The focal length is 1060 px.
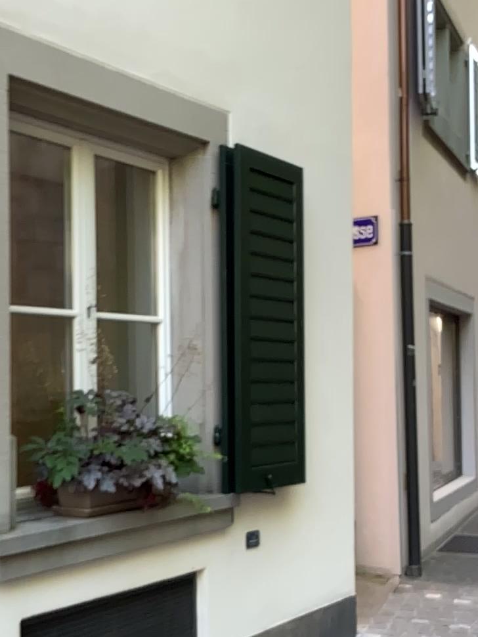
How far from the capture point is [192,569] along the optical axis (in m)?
4.43

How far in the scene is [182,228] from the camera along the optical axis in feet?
15.2

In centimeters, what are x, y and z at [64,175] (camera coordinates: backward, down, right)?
(-410, -55, -67)

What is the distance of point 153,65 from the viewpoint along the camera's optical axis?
429cm

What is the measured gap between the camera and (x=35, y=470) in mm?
3810

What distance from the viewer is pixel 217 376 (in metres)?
4.57

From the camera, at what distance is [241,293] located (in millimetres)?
4622

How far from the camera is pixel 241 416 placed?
15.0ft

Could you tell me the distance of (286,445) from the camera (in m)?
4.85

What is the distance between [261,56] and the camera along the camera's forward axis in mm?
5036

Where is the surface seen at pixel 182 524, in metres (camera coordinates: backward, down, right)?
(-4.19, 0.82, -0.22)
